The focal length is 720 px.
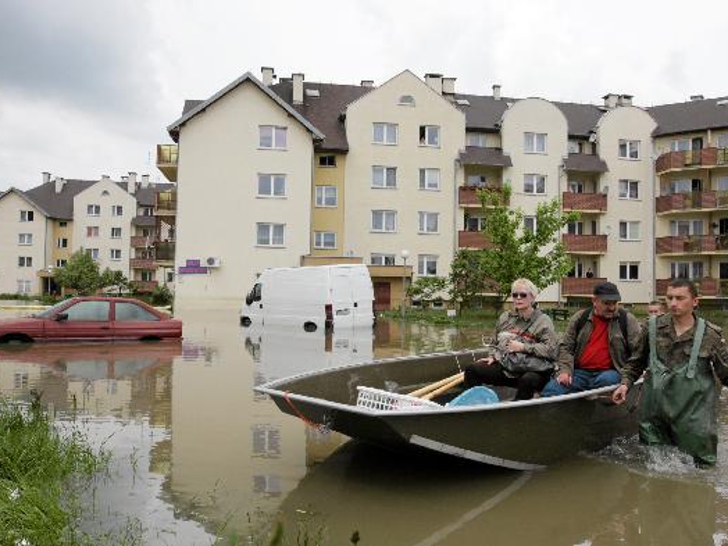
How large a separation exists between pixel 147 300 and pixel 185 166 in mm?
19762

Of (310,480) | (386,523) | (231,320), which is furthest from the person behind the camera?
(231,320)

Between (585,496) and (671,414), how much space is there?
3.90ft

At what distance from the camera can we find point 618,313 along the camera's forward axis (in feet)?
23.5

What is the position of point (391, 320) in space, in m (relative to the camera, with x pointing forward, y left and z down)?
(32.02, -1.20, 2.09)

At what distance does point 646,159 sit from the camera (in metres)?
44.5

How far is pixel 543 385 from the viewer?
7.48 m

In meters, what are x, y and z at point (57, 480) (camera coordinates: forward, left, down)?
(5.69, 2.39, 1.62)

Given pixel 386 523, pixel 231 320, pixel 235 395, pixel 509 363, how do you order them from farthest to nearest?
pixel 231 320 > pixel 235 395 > pixel 509 363 > pixel 386 523

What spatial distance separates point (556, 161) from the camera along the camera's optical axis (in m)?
43.4

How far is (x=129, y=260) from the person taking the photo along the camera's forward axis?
76.1 meters

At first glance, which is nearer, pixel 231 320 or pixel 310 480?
pixel 310 480

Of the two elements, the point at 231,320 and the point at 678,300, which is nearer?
the point at 678,300

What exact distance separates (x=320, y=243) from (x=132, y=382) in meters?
29.5

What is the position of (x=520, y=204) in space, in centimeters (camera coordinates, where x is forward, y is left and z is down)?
(4278, -927, -404)

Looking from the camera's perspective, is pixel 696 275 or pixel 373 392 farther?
pixel 696 275

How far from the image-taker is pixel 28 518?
14.8 ft

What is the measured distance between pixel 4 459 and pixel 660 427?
223 inches

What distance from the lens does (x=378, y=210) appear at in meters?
41.1

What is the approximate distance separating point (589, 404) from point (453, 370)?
11.1 ft

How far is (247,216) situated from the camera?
124ft

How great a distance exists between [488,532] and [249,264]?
109 ft

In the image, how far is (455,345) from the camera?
19507 millimetres
